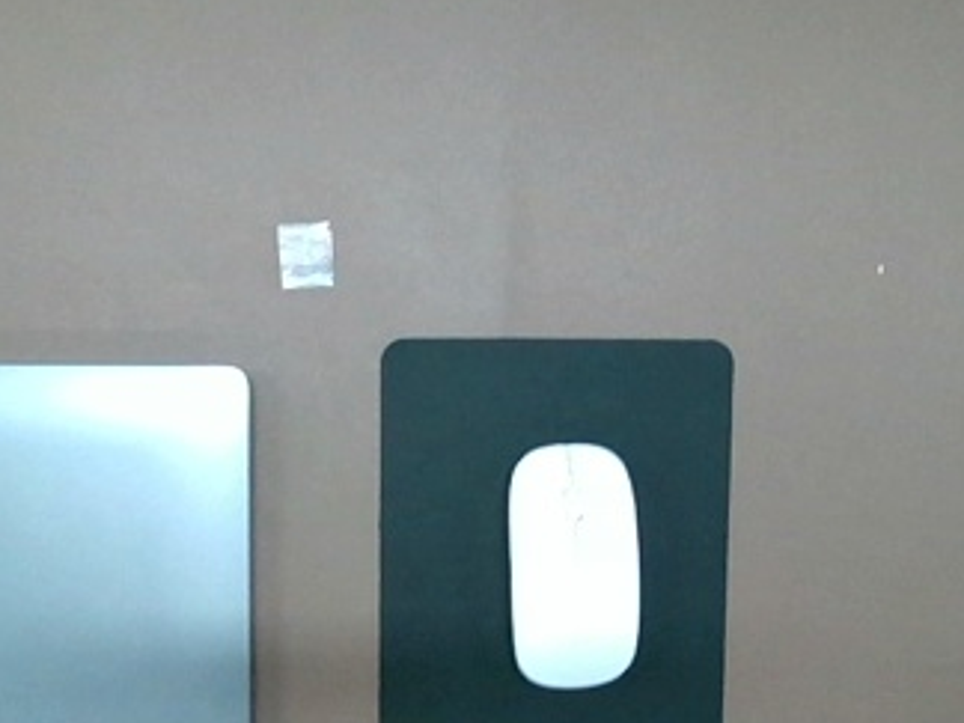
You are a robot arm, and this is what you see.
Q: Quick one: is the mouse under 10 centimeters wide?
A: Yes.
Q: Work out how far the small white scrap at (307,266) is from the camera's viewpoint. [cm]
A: It's about 52.7 centimeters away.
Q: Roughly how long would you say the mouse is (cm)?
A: close to 11.4 centimeters
